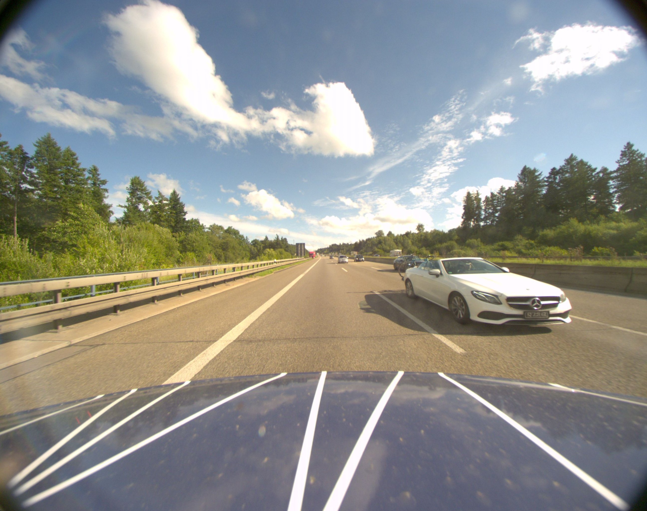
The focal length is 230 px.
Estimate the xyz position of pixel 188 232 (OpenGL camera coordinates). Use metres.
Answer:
(-43.77, 8.04, -73.12)

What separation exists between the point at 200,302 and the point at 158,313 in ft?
5.56

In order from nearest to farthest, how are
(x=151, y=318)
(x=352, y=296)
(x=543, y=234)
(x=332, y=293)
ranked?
(x=151, y=318) → (x=352, y=296) → (x=332, y=293) → (x=543, y=234)

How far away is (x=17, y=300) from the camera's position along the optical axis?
4002 mm

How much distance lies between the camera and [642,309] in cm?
616

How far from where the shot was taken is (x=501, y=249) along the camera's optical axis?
229ft

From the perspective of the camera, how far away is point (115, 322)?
231 inches

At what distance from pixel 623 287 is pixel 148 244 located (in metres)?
34.6

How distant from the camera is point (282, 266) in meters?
31.1

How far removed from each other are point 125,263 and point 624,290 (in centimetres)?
2267

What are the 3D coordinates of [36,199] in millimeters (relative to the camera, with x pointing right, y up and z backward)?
(-63388, 12726, -49929)

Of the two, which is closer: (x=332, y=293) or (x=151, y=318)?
(x=151, y=318)

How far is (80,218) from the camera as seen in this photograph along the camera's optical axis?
38257 millimetres

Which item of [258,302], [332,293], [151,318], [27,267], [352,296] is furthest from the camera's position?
[27,267]

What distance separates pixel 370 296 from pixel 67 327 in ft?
29.0

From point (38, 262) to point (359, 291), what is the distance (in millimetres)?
19678

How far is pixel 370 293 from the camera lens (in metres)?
9.81

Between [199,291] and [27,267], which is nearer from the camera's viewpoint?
[199,291]

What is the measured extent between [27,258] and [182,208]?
67572mm

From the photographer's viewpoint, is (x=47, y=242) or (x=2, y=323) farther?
(x=47, y=242)

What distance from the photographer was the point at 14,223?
50242 mm

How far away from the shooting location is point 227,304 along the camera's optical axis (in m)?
8.19

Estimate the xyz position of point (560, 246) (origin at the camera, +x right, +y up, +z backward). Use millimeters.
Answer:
(62610, 3130, -60452)
